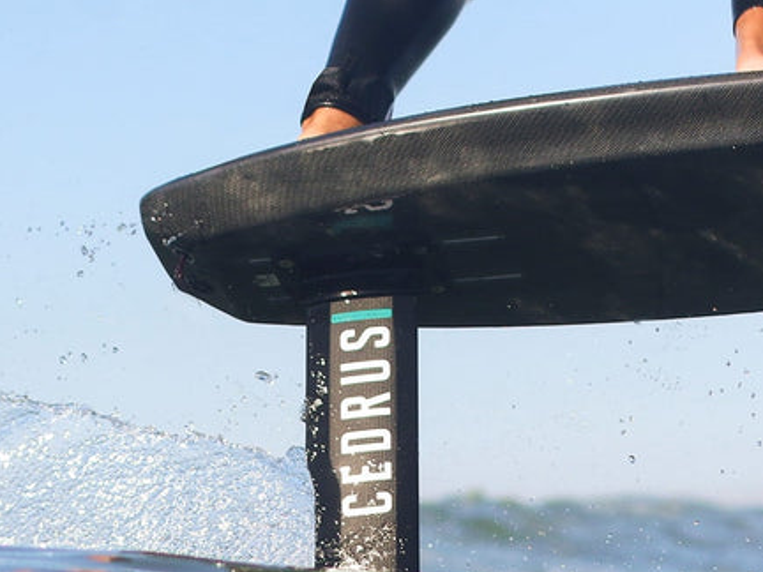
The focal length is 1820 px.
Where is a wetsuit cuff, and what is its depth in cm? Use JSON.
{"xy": [350, 96], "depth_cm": 209.2}
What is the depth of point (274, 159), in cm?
195.7
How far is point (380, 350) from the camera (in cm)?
205.5
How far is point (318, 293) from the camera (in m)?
2.112
